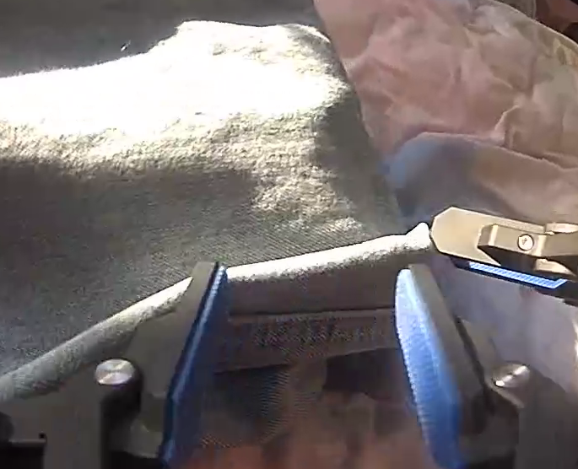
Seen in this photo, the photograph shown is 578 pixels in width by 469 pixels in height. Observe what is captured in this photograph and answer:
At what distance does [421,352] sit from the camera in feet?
0.321

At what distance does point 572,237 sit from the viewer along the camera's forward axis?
160 mm

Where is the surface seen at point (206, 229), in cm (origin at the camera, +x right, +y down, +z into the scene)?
(-2.5, -0.1, 15.5)

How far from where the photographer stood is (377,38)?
14.37 inches

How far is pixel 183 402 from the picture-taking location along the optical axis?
0.084m

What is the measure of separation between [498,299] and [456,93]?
0.570 ft

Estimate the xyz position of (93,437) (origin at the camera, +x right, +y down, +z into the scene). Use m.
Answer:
(-0.029, 0.031, 0.069)

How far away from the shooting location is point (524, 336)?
0.938 feet

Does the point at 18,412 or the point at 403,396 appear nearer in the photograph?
the point at 18,412

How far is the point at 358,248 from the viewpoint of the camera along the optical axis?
163 millimetres

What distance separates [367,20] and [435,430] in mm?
351

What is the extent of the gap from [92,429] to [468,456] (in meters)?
0.056

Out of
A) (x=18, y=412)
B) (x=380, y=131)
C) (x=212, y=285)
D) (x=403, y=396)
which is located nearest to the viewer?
(x=18, y=412)

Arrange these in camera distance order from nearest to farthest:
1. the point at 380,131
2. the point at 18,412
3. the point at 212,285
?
the point at 18,412
the point at 212,285
the point at 380,131

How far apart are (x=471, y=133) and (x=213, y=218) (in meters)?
0.265

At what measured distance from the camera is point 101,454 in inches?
2.62

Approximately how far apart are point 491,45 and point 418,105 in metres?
0.183

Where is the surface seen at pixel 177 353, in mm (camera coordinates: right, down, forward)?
(-20, 22, 91)

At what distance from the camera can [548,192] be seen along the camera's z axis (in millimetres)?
382

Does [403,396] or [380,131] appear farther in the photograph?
[380,131]

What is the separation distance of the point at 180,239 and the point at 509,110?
35.7 cm

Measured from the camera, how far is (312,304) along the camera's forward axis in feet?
0.504
